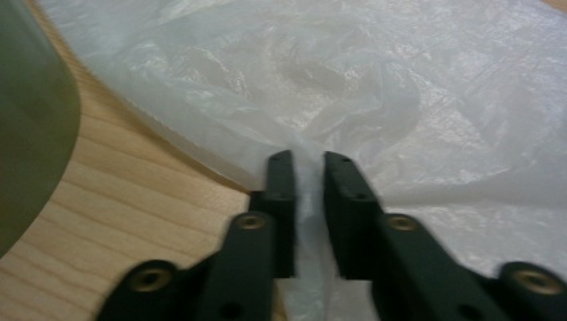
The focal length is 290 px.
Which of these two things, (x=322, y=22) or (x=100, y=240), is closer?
(x=100, y=240)

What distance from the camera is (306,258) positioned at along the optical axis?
0.278ft

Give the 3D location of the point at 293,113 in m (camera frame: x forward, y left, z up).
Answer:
(0.111, -0.004, 0.018)

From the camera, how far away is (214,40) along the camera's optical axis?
0.130 m

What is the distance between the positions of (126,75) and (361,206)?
0.103 metres

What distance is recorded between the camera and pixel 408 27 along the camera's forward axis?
0.479ft

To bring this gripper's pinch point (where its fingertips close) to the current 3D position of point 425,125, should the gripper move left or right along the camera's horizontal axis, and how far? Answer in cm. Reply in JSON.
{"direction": "right", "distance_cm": 4.5}

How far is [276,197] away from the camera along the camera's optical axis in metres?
0.074

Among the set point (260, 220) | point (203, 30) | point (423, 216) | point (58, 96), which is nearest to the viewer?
point (260, 220)

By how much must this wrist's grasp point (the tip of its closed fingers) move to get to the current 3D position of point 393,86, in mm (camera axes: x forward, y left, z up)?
(3, -35, 36)

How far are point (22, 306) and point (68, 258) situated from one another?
17mm

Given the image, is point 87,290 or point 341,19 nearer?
point 87,290

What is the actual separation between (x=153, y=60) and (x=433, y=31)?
13.4 centimetres

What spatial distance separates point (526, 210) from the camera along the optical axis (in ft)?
0.308

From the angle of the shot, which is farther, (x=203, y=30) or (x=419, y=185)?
(x=203, y=30)

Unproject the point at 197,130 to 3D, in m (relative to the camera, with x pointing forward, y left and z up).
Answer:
(0.101, 0.030, 0.010)

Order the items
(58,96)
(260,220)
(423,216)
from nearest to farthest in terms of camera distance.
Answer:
(260,220)
(423,216)
(58,96)

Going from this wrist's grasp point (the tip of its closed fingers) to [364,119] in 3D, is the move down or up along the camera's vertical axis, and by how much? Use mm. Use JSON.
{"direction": "up", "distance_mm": 21}

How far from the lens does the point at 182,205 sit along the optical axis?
11.0 centimetres

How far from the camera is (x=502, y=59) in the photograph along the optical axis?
0.430ft

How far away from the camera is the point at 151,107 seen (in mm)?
107

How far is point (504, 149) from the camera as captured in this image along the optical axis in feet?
0.330

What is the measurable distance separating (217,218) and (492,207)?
0.094 m

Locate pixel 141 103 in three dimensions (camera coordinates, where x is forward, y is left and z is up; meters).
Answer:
(0.109, 0.053, 0.021)

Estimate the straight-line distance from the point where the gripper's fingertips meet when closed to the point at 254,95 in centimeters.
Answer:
3.8

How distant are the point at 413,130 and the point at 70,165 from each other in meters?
0.136
